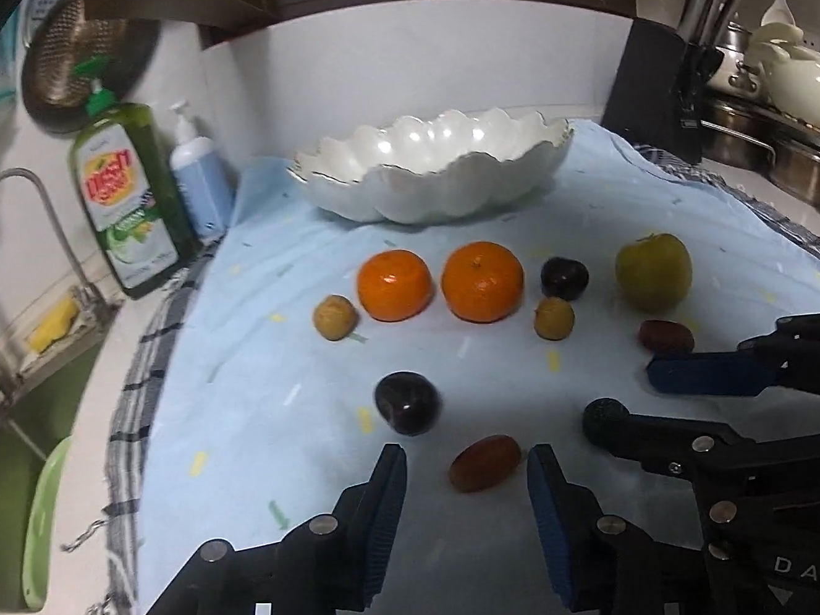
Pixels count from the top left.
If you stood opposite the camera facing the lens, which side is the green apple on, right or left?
Left.
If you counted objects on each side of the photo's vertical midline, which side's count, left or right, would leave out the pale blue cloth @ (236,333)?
Right.
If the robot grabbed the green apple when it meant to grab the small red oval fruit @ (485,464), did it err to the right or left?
Right.
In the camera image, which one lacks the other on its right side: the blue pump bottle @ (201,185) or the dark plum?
The dark plum.
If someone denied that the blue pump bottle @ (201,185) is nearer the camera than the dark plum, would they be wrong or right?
Right.
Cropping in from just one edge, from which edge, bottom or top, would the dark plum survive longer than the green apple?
Top.
